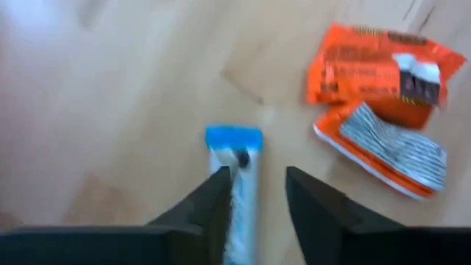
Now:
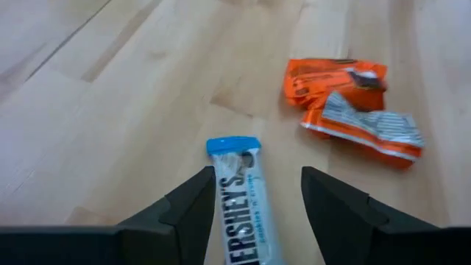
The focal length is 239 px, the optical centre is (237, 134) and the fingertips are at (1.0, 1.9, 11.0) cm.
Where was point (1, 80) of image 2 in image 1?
out of view
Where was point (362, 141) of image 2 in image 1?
[370, 170]
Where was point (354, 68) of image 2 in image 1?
[416, 55]
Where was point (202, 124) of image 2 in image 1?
[205, 104]
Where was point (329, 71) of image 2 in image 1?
[376, 62]
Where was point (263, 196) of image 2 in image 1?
[251, 202]
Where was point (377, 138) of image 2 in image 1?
[390, 168]
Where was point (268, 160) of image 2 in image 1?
[266, 161]
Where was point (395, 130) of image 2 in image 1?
[417, 163]
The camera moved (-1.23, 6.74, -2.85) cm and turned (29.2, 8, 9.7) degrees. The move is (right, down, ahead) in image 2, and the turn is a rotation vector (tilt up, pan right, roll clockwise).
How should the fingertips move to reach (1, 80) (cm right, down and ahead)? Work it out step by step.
Match in image 1: out of view, so can't triangulate
Estimated depth ≈ 17.0 cm
Right of the camera ≈ -17.0 cm
Down from the camera ≈ -3.9 cm
From the fingertips = (right, down, depth) - fingertips = (-17.0, -3.9, 17.0) - (1.0, 1.9, 11.0) = (-18.0, -5.8, 6.0) cm
Between the fingers? no
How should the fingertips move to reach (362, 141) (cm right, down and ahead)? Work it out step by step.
Match in image 1: (370, 170)
Lens distortion: small
Corrected for the turn = (370, 170) rotated by (-29.2, -8, -9.7) degrees = (367, 283)
Parallax in y = 283 - 141 = 142 px
Pixels from centre = 283 - 134 = 149 px
Depth = (focal length · move down - pixels from centre · move ahead) / parallax = (239 · 6.74 - 149 · (-2.85)) / 142 = (1610.86 - (-424.65)) / 142 = 2035.51 / 142 = 14.3 cm
Right of the camera = (x - centre x) · depth / focal length = (362 - 237) · 14.3 / 239 = 7.5 cm
Down from the camera = (y - centre y) · depth / focal length = (141 - 134) · 14.3 / 239 = 0.4 cm
From the fingertips = (right, down, depth) - fingertips = (7.5, 0.4, 14.3) - (1.0, 1.9, 11.0) = (6.5, -1.5, 3.3) cm
Between the fingers? no
